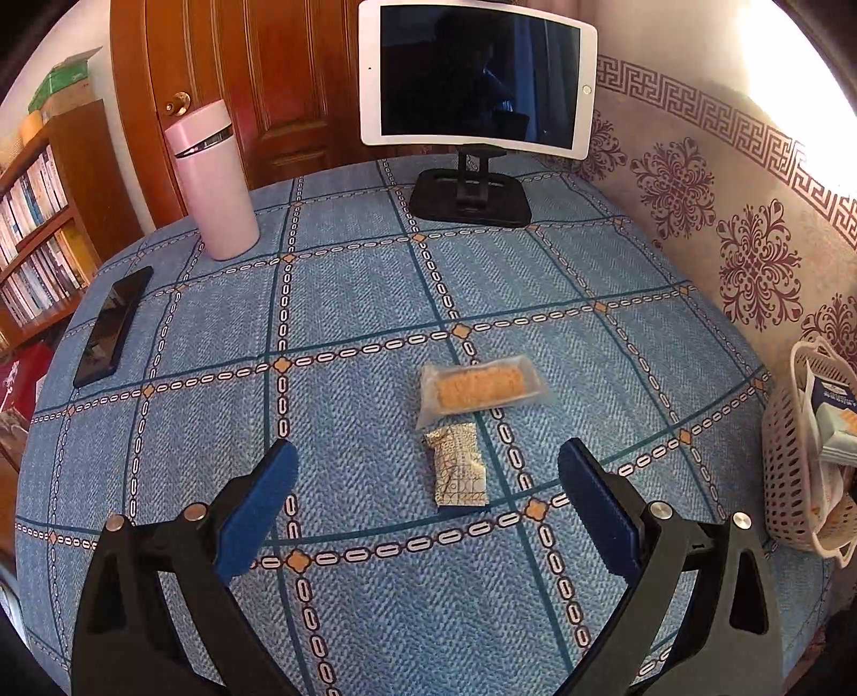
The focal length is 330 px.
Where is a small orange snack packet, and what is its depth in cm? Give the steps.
Position in the image: (456, 390)
Opposite edges: (421, 396), (536, 370)
Span in the image = sqrt((536 - 421)^2 + (396 - 370)^2) = 118 px
Physical span ≈ 6.9 cm
Distance from the camera = focal length * physical span / span in the image = 330 * 6.9 / 118 = 19.3 cm
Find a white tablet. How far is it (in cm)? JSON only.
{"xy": [448, 71], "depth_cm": 22.6}
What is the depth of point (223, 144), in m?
0.214
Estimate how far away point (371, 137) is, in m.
0.272
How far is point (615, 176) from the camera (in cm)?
35.7
